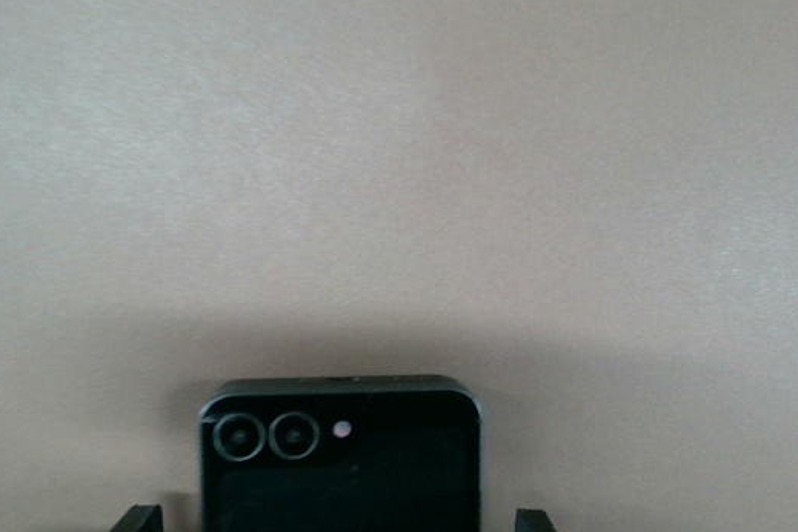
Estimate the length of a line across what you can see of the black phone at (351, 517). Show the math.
Actual size ≈ 6.6 cm
Edges: (203, 517), (478, 517)
Apparent size = 478 − 203 = 275 px
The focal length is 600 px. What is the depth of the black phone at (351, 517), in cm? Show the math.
Depth = focal length × actual size / apparent size = 600 × 6.6 / 275 = 14.4 cm
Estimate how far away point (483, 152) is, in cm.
16.2
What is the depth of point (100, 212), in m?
0.154
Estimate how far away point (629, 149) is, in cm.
16.6
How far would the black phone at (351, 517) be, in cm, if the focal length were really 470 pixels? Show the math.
Depth = focal length × actual size / apparent size = 470 × 6.6 / 275 = 11.3 cm
